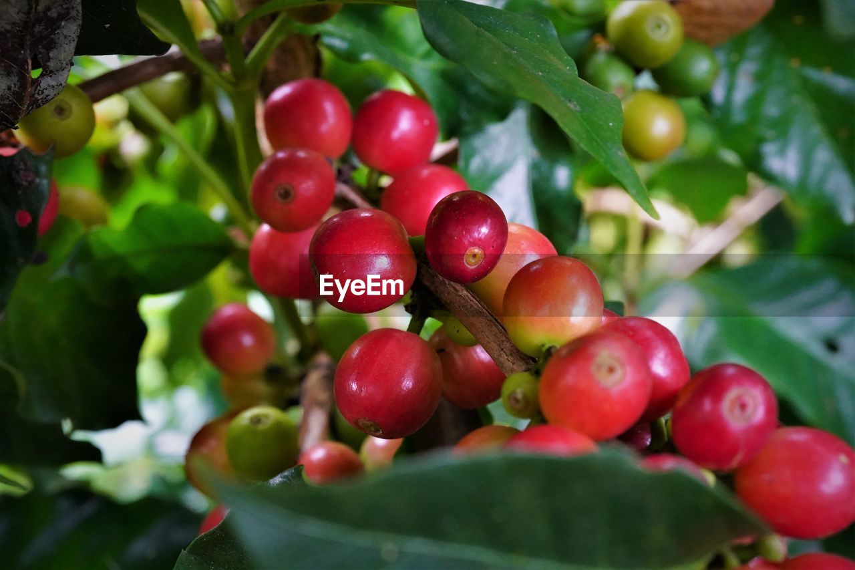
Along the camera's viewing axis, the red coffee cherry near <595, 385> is 0.152 meters out.
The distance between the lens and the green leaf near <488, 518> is 0.134 meters.
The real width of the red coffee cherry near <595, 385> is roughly 0.016 meters.
